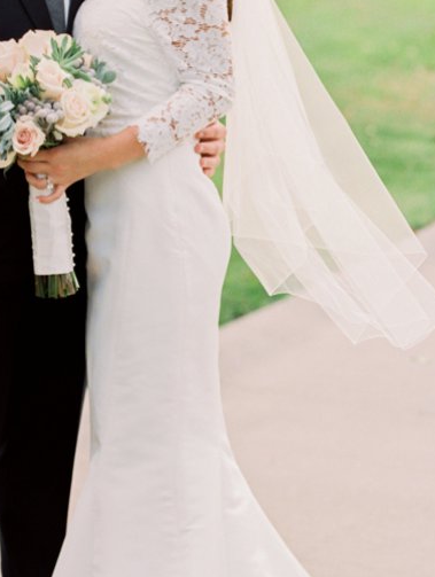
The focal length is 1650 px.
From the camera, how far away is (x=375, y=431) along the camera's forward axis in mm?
6291

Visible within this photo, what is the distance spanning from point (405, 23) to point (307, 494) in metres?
12.6

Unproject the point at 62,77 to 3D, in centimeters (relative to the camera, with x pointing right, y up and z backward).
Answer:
(-34, 46, -355)

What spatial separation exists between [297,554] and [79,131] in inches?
79.6

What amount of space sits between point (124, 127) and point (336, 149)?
38.5 inches

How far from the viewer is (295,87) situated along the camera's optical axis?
14.5 feet

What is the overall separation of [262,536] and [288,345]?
3.59 meters

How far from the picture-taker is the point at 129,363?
12.8 ft

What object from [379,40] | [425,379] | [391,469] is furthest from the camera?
[379,40]

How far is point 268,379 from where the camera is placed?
7001 millimetres

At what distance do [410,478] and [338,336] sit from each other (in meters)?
1.97

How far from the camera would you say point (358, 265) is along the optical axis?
450 centimetres

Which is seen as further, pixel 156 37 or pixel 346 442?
pixel 346 442

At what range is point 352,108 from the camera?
1363 centimetres

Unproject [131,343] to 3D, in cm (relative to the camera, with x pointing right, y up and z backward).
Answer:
(-20, -13, -390)

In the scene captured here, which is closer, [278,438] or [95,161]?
[95,161]

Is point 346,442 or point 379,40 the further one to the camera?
point 379,40

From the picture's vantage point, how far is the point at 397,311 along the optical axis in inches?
176

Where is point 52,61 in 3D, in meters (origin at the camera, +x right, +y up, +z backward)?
(-0.36, 0.49, -3.55)

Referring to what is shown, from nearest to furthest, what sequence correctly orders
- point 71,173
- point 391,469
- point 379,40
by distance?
point 71,173 → point 391,469 → point 379,40

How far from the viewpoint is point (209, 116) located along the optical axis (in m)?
3.82

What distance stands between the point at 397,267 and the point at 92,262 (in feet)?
3.18

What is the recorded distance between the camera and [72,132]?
355 cm
